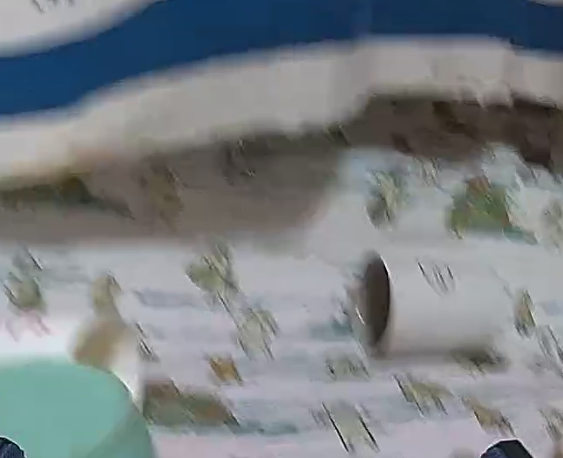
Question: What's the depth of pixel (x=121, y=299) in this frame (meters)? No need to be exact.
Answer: It's about 0.41 meters away.

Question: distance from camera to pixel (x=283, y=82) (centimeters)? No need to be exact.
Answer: Approximately 33 centimeters.

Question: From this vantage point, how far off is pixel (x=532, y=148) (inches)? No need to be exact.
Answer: Roughly 25 inches.

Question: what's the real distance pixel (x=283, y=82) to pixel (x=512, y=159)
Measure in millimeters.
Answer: I'd say 379 millimeters.

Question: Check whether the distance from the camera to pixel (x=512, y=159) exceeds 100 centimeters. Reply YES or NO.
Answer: NO.

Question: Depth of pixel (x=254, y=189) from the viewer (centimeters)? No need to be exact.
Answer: 44 centimeters from the camera.

